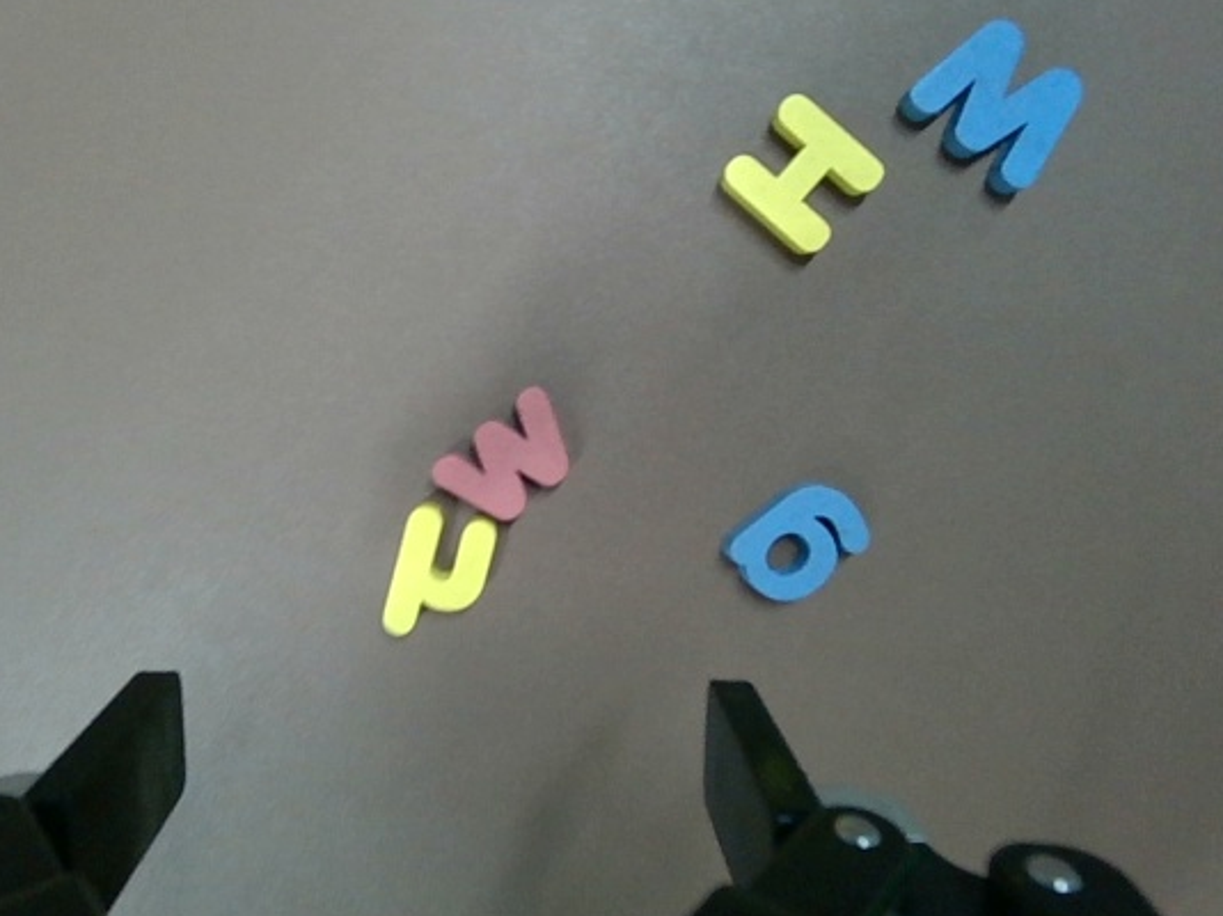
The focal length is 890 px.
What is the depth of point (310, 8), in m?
0.234
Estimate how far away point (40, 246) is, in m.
0.237
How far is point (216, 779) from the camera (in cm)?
23.8
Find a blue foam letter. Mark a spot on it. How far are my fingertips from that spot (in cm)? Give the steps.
Where the fingertips would meet: pixel (445, 723), depth ≈ 16.4 cm
Blue foam letter: pixel (1027, 120), depth ≈ 22.4 cm
Ahead = object depth - fingertip depth = 22.4 - 16.4 = 6.0 cm
Right of the fingertips ≈ 14.4 cm
Down from the fingertips ≈ -13.0 cm
Total distance = √(ahead² + right² + down²) = √(6.0² + 14.4² + (-13.0)²) = 20.3 cm
